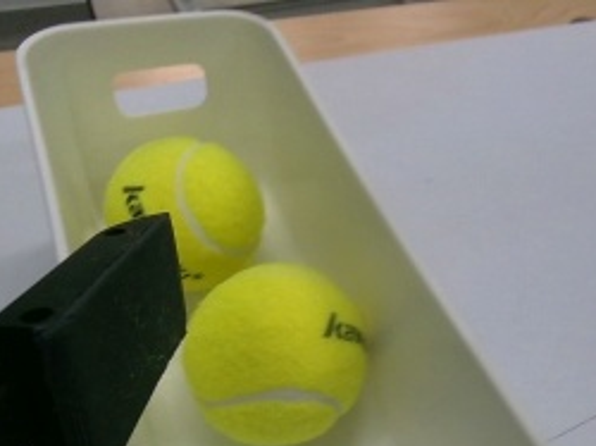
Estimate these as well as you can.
Would you mind estimating how wide the yellow tennis ball seen at (272,358) is?
A: 1.7 inches
B: 1.2 inches
C: 2.5 inches
D: 3.6 inches
C
Find the depth of the yellow tennis ball seen at (272,358).
A: 14.4 inches
B: 6.7 inches
B
